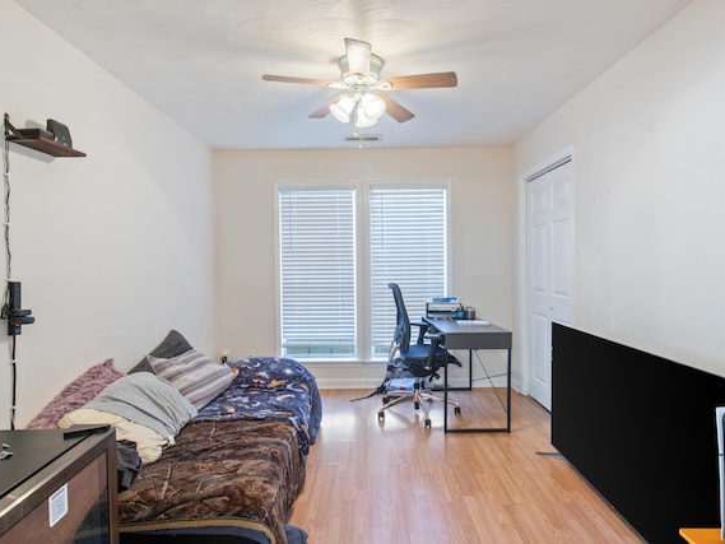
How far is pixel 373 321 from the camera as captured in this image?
4.34 meters

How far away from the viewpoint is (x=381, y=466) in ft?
8.74

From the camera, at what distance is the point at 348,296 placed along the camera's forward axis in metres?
4.35

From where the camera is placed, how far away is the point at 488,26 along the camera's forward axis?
207cm

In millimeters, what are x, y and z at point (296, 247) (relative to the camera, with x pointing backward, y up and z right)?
(-4342, 262, -723)

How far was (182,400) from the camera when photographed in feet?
7.99

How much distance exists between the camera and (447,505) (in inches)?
88.7

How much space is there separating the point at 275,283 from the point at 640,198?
3.28 metres

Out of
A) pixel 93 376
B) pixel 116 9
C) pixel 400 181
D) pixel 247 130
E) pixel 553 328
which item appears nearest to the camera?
pixel 116 9

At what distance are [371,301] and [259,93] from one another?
2332mm

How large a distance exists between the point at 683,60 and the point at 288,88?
2.21m

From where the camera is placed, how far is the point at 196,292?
3.78 meters

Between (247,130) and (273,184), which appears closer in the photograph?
(247,130)

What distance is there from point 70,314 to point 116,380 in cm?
46

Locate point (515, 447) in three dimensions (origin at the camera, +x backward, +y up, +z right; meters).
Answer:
(-2.94, -1.29, 1.12)

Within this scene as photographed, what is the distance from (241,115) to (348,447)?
2.73m

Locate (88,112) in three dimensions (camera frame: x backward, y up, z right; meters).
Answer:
(-2.30, 0.92, -1.59)

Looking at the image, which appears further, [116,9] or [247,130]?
[247,130]

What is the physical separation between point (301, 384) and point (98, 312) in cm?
146

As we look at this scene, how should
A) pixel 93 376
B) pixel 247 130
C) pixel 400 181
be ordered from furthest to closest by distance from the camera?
pixel 400 181, pixel 247 130, pixel 93 376

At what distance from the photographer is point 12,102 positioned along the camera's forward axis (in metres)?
1.76

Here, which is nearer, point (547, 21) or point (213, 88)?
point (547, 21)

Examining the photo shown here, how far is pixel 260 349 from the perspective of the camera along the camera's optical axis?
4338 millimetres
